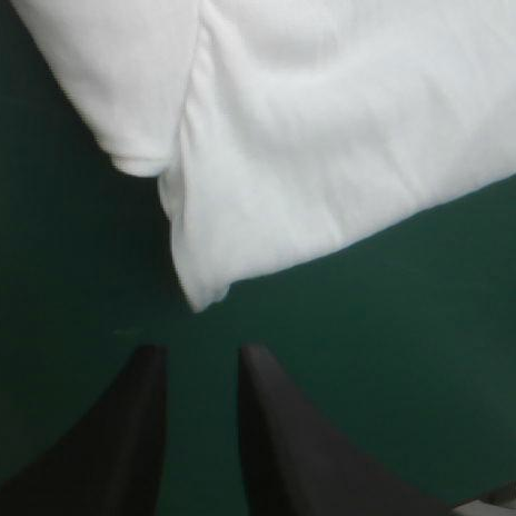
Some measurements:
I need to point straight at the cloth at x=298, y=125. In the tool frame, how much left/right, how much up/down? Right by 2.4 cm and up by 4.9 cm.
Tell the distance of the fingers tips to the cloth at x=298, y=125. 7.0 cm.
